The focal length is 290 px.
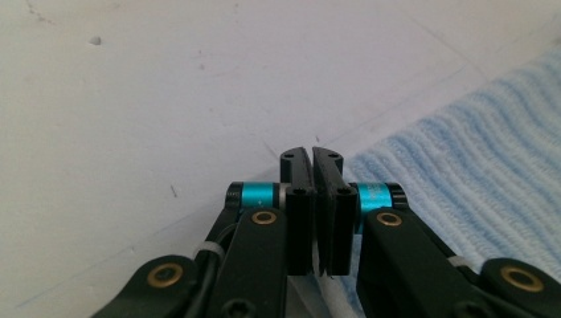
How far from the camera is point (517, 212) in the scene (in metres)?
0.121

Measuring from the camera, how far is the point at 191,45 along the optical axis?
0.159 meters

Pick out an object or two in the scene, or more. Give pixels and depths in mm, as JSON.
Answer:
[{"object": "towel", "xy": [476, 153], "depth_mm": 136}]

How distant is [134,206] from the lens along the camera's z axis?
4.24 inches

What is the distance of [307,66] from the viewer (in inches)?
6.22

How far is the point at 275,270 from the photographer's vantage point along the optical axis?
0.054 meters

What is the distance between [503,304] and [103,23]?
0.680ft

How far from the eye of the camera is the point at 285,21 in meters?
0.179

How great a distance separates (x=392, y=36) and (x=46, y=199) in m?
0.198

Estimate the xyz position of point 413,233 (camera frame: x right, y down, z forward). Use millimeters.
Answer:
(30, 17, 65)

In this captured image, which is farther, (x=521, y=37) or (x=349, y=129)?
(x=521, y=37)

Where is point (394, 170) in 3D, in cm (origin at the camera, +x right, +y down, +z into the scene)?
(4.5, 0.4, 11.4)

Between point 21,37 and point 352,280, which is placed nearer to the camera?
point 352,280

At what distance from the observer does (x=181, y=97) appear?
13.8 cm

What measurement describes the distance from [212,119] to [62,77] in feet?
0.254

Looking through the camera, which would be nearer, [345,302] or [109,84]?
[345,302]

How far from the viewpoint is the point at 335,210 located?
0.244 ft

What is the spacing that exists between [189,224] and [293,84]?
87 mm
